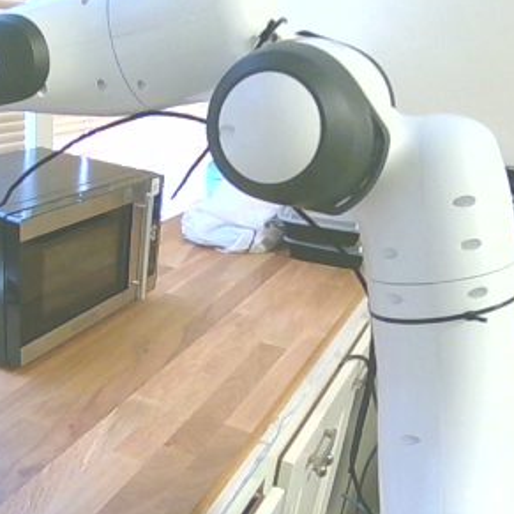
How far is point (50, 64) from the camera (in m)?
0.523
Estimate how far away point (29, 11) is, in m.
0.518
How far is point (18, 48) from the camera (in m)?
0.511
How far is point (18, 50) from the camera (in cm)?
51.2
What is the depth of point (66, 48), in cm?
52.0
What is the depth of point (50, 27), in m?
0.517
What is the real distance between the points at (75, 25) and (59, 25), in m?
0.012
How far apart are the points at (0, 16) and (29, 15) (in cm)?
2.0
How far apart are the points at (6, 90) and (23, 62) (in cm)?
2.6
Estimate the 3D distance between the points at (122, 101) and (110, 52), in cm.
4.1
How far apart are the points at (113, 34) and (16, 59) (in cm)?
7.4
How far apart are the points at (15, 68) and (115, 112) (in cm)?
8.7
